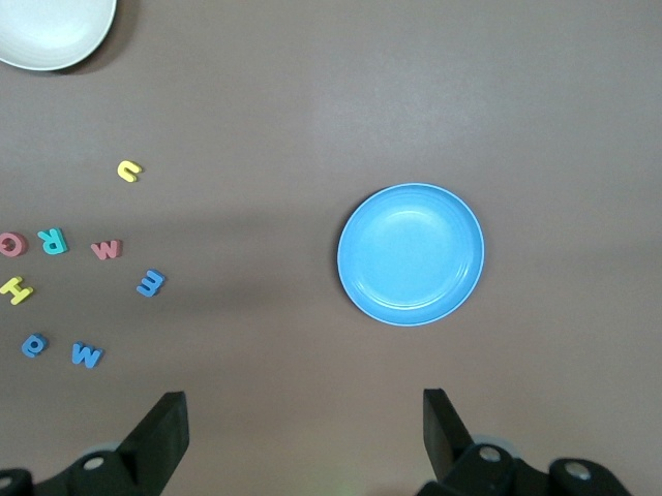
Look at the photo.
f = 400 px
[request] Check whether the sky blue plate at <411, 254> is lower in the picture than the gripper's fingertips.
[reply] no
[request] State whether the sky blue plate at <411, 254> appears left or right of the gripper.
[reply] right
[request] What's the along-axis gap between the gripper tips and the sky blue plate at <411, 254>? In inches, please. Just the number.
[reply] 15.5
